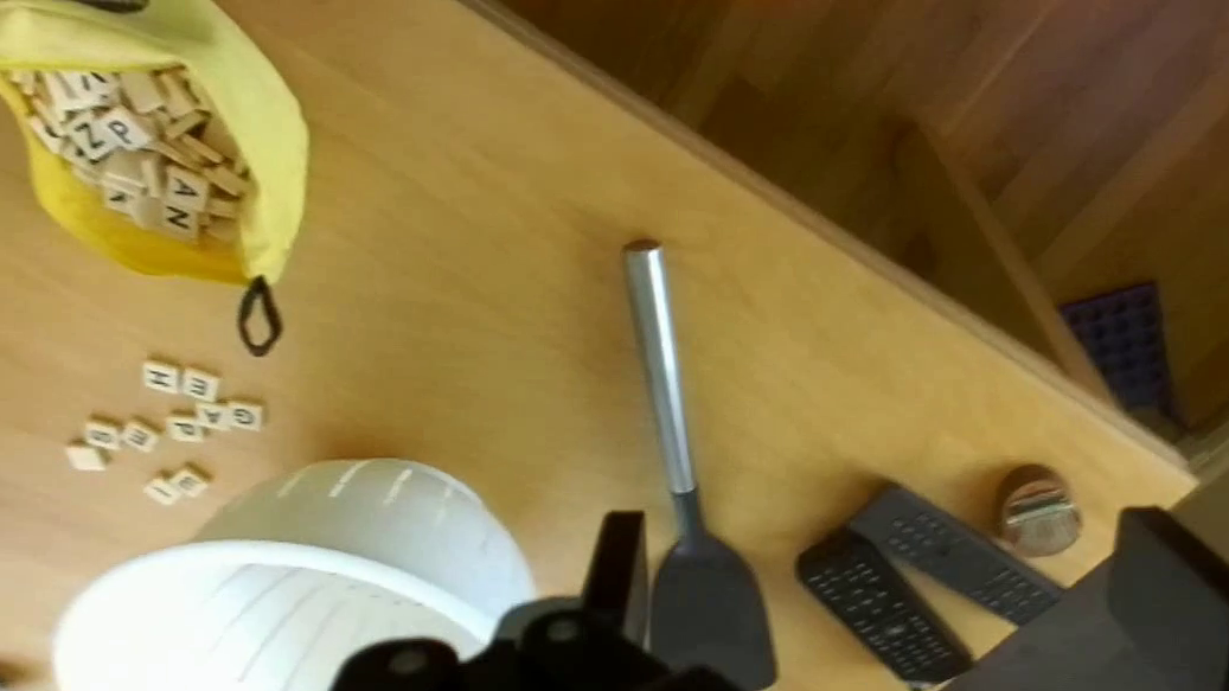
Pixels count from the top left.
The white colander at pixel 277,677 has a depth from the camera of 0.578 m.
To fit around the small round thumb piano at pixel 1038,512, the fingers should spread 0.053 m.
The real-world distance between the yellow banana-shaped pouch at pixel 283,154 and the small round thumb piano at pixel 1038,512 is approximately 0.485 m.
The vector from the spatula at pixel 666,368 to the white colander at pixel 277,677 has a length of 0.338 m.
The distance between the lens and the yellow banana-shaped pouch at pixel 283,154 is 0.419 m.
